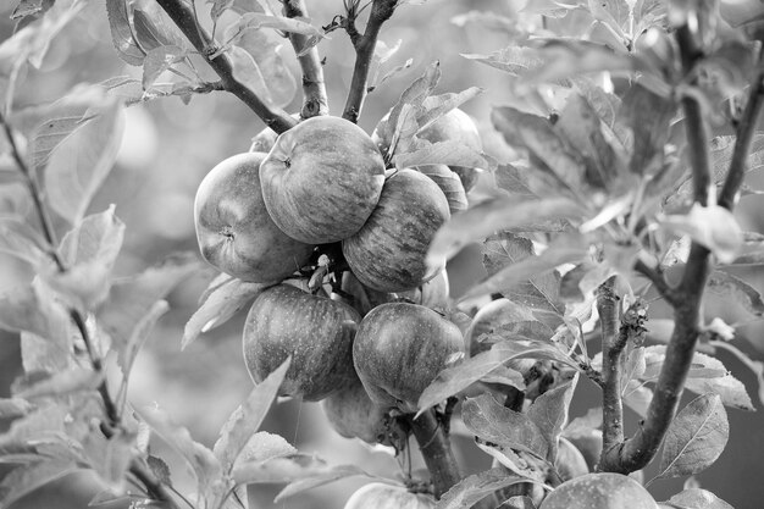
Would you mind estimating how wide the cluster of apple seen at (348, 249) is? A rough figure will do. About 17 cm.
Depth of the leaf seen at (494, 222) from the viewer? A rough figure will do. About 64 cm.
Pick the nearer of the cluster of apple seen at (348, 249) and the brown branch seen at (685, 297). The brown branch.
